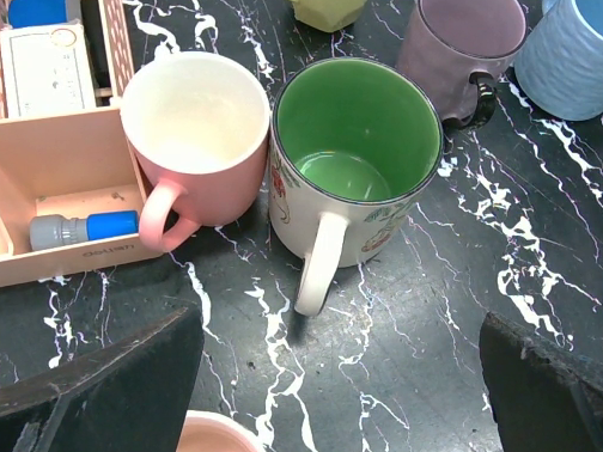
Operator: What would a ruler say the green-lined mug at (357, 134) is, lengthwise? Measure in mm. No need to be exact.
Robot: 138 mm
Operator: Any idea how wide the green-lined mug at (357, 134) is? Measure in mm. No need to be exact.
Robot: 95 mm
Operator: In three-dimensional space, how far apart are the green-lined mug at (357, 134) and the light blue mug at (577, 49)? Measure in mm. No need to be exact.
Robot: 202 mm
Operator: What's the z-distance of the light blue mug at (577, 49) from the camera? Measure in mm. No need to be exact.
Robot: 384 mm
